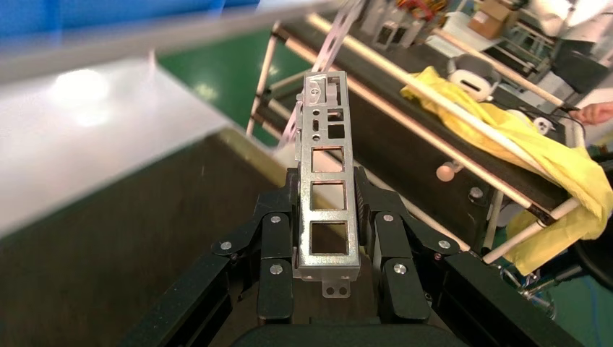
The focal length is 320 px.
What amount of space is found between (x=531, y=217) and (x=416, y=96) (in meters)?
0.529

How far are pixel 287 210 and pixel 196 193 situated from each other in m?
0.364

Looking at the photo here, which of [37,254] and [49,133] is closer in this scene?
[37,254]

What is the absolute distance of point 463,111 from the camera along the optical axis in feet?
2.966

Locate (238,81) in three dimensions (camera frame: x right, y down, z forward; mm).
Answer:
(-377, -526, 1719)

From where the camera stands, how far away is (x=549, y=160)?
850 mm

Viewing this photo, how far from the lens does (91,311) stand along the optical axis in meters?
0.324

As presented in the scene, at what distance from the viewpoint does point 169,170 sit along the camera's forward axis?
464 millimetres

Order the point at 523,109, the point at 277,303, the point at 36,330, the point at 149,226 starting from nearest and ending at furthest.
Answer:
the point at 277,303 → the point at 36,330 → the point at 149,226 → the point at 523,109

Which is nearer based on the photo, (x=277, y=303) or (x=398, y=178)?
(x=277, y=303)

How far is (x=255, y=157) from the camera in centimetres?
53.4

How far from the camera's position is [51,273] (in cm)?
33.1

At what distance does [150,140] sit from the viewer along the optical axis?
0.582 meters

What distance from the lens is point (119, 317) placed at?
12.95 inches

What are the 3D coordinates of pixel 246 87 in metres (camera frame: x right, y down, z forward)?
(-0.335, -0.495, 1.723)

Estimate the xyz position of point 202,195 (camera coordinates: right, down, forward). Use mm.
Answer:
(-152, 27, 458)

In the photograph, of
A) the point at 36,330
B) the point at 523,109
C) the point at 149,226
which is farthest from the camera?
the point at 523,109

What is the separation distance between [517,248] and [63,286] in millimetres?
1161

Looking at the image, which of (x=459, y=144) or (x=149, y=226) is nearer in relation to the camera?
(x=149, y=226)

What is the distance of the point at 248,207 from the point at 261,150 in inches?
4.69

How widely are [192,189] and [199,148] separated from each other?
0.268 feet

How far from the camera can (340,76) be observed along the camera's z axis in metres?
0.190
